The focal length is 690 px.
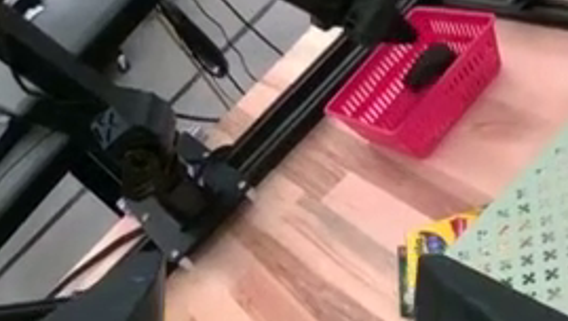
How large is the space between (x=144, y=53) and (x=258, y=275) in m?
3.111

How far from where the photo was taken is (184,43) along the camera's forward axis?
5.936 ft

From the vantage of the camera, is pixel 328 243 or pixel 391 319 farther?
pixel 328 243

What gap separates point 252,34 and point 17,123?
2.201 metres

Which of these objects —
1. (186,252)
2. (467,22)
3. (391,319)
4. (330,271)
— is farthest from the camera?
(186,252)

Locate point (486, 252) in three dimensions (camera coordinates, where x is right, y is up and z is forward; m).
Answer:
(0.108, -0.050, 0.380)

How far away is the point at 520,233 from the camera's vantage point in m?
0.374

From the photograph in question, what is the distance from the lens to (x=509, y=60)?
691 millimetres

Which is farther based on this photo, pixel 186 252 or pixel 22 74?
pixel 186 252

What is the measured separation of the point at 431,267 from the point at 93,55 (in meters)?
1.094

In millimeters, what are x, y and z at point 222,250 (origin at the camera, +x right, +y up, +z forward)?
(-69, -99, 755)

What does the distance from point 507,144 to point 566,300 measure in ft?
0.986

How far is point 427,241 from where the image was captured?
21.99 inches

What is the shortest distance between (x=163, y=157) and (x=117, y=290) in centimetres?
64.0

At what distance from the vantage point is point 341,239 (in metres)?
0.659

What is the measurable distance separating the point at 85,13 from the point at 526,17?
30.62 inches

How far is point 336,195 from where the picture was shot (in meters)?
0.706

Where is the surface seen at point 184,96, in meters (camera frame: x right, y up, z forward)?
(-0.467, 0.297, 3.160)

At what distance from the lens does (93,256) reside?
0.899 metres

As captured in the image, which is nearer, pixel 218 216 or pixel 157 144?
pixel 157 144

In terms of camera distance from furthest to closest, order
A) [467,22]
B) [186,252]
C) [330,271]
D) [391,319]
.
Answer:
[186,252], [467,22], [330,271], [391,319]

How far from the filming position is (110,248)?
0.885 metres

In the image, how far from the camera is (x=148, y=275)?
0.308ft
